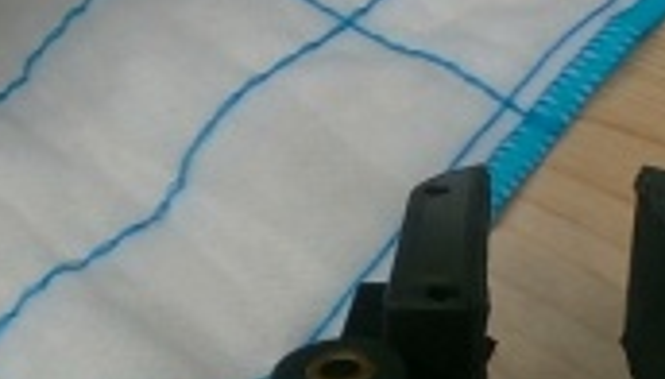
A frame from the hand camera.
Need depth of the spot at (13, 44) from the camera. In centimetres, please. Answer: 18.4 cm
I want to know how far the spot at (63, 172) is from the camera. In centimetres, please. Answer: 16.2 cm
How far into the scene is the spot at (36, 326), counting from the camera (centimetres)? Answer: 14.4 cm
Tell me if the spot at (593, 102) is farther away than the spot at (589, 276). Write 1 for yes and 0 for no. Answer: 1
How far is the spot at (268, 199) from me, looking through this camera (centimetres)? Answer: 15.2 cm
Tell me how far into the scene the spot at (547, 40) sits, measured from the camera. In centimetres, please. Answer: 16.3 cm
